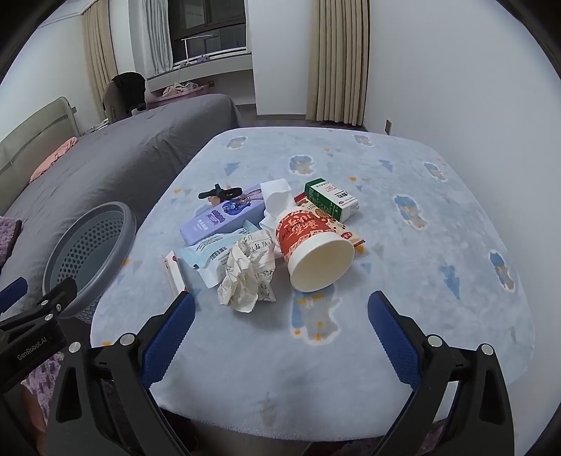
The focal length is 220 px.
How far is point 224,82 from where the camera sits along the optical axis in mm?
2084

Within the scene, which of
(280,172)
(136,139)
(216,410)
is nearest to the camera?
(216,410)

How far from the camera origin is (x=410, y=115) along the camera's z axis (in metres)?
0.817

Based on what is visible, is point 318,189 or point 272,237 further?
point 318,189

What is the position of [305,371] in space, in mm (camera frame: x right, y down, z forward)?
(22, 125, 176)

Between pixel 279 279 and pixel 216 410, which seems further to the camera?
pixel 279 279

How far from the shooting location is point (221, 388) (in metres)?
0.164

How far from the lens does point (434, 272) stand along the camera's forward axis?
9.38 inches

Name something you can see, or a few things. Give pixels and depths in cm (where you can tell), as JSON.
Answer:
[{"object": "purple box", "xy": [221, 218], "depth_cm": 27.5}, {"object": "green-and-white carton", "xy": [331, 198], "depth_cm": 29.8}, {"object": "black hair tie", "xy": [219, 193]}, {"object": "red-and-white paper cup", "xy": [316, 246], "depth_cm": 19.5}, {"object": "light-blue clothed table", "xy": [403, 281], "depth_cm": 23.5}, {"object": "pale-blue packet", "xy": [210, 253], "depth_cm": 22.1}]

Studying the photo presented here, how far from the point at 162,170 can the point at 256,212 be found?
1.940ft

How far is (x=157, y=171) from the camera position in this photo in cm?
65.2

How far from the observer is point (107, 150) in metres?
0.615

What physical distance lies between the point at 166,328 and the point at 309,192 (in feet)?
0.944

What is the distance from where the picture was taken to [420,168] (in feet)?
1.391

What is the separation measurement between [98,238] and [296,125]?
6.009ft

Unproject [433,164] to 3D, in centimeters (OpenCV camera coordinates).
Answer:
(40.3, -19.9, 44.5)

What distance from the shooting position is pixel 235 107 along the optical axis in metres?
1.137

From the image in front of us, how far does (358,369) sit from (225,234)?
0.212m
